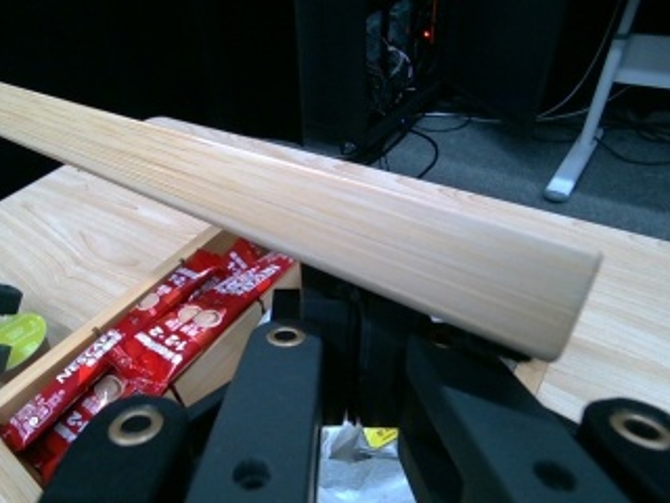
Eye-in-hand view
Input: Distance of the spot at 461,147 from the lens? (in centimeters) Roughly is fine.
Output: 176 cm
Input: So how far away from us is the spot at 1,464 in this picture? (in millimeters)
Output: 199 mm
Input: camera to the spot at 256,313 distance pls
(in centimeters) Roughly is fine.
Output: 27 cm
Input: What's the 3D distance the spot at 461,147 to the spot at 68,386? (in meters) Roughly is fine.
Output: 1.71 m
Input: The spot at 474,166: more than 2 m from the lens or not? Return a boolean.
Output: false
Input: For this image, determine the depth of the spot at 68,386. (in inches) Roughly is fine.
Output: 9 in
